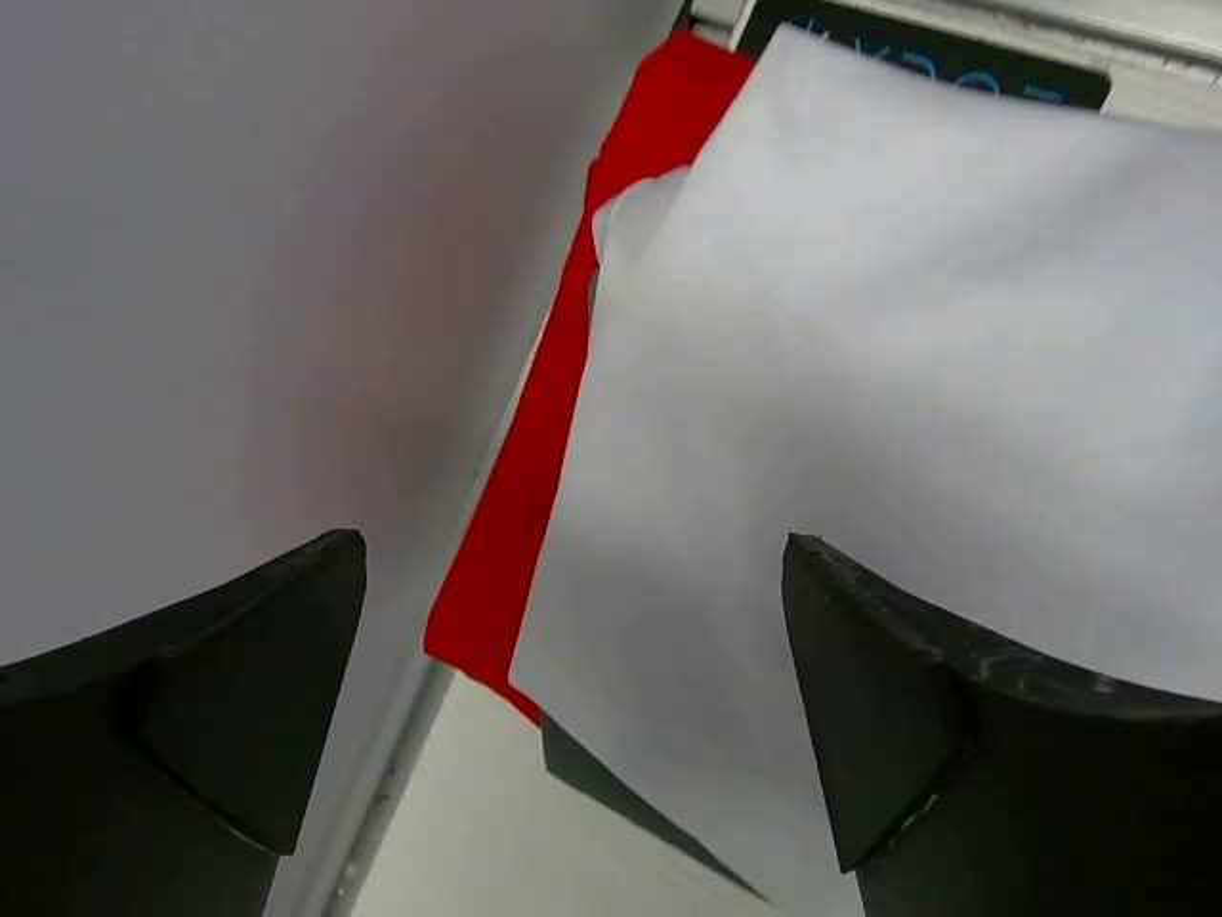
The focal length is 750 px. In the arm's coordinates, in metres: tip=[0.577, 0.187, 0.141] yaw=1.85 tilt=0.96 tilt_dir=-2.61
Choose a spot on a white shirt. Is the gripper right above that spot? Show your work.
White shirt: pixel (898, 383)
Going straight down, the gripper lands at: (664, 530)
Error right in the image ≈ 0.063 m
Error up in the image ≈ 0.039 m
Image right, in the arm's axes = (cos(yaw), sin(yaw)) = (cos(1.85), sin(1.85)) = (-0.276, 0.961)
Image up, in the arm's axes = (-sin(yaw), cos(yaw)) = (-0.961, -0.276)
Move = error right × image right + error up × image up = 0.063 × (-0.276, 0.961) + 0.039 × (-0.961, -0.276) = (-0.055, 0.050) m
New position = tip + move = (0.577, 0.187) + (-0.055, 0.050) = (0.522, 0.237) m
Length of the move = √((-0.055)² + 0.050²) = 0.074 m
Lined up (within 0.02 m)? 0.074 ≥ 0.02, so no
